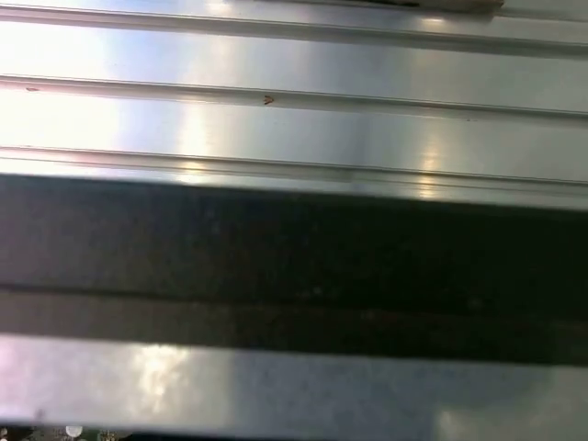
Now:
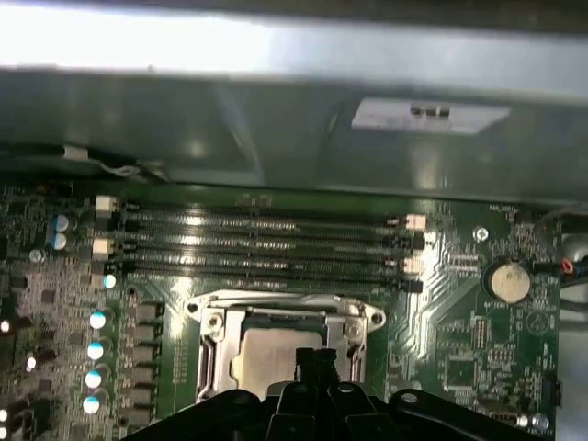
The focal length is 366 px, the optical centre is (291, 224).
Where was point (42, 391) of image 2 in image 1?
out of view
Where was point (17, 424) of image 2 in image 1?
out of view
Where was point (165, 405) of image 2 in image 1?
out of view
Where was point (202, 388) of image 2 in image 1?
out of view
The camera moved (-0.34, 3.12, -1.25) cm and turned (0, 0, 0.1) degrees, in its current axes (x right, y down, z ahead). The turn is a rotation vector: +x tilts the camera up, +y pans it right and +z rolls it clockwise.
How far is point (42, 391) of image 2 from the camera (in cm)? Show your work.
In image 1: out of view, so can't triangulate
Depth ≈ 18.2 cm
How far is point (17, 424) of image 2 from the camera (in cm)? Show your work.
In image 1: out of view, so can't triangulate
Depth ≈ 17.7 cm
